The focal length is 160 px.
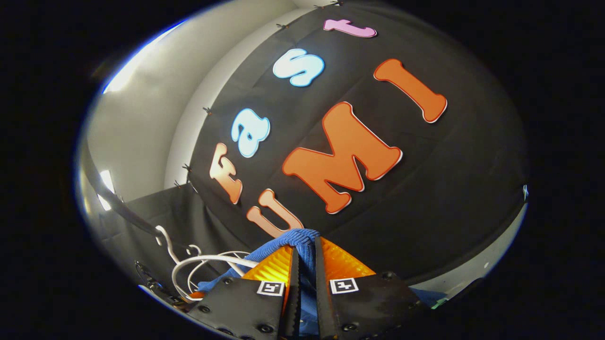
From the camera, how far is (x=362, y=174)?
1.590 ft

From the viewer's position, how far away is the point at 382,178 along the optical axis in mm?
461

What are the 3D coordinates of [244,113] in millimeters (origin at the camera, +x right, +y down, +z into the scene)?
(-294, -340, 658)

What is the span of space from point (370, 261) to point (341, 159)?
54.0cm

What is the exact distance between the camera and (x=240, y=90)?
0.654 meters

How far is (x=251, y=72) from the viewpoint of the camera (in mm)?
604

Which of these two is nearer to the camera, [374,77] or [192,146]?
[374,77]

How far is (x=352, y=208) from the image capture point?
0.524 metres

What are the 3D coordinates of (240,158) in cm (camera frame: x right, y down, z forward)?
(-31.8, -8.5, 71.3)

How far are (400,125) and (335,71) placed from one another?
0.329 meters

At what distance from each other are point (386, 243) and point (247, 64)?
1243 mm

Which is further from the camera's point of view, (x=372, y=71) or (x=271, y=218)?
(x=271, y=218)

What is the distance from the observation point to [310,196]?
57.5 cm

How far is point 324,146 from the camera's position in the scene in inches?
20.37

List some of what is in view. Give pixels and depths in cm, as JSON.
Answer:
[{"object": "garment", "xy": [298, 236], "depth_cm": 12.2}]

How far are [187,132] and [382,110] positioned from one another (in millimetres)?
1329

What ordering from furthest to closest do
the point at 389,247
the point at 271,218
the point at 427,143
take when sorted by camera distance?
the point at 271,218
the point at 389,247
the point at 427,143

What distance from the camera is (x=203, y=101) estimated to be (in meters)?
0.820
